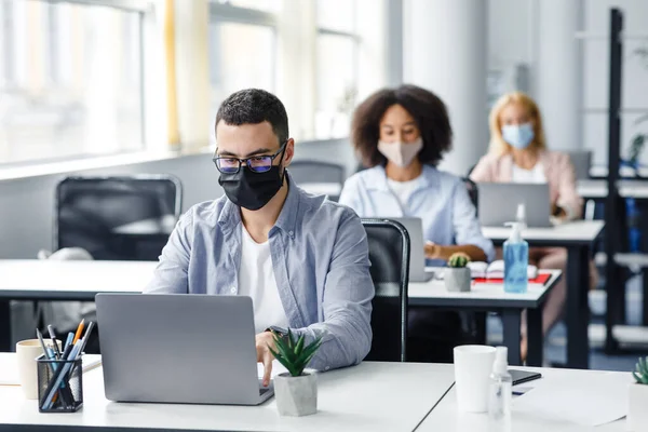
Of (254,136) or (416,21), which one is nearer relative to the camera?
(254,136)

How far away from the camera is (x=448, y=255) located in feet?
12.2

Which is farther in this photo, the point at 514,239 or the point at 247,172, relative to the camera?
the point at 514,239

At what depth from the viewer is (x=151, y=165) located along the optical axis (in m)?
5.53

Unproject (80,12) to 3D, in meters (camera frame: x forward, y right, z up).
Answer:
(5.25, -1.17, 0.98)

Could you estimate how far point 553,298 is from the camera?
16.6 feet

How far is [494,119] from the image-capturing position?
550 cm

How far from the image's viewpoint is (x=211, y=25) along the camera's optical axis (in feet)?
21.5

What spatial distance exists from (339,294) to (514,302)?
3.13 feet

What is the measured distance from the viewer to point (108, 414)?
6.16ft

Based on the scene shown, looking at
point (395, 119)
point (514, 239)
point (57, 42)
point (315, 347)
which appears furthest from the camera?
point (57, 42)

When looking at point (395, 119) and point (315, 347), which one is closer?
point (315, 347)

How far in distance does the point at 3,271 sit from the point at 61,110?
1681mm

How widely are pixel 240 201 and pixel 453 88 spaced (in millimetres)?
4401

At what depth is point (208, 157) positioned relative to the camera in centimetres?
629

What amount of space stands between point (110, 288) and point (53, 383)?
4.28 feet

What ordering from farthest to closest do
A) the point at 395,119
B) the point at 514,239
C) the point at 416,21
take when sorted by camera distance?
1. the point at 416,21
2. the point at 395,119
3. the point at 514,239

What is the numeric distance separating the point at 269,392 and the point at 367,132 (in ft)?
7.31

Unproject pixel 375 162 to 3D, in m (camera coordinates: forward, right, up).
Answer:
(4.09, 0.19, 0.20)

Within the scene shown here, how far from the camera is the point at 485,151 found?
23.5ft

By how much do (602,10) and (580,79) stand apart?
1.31 m

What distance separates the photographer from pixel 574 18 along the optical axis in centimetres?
1024

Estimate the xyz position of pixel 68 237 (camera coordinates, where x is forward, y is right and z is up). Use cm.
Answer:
(409, -96, -8)
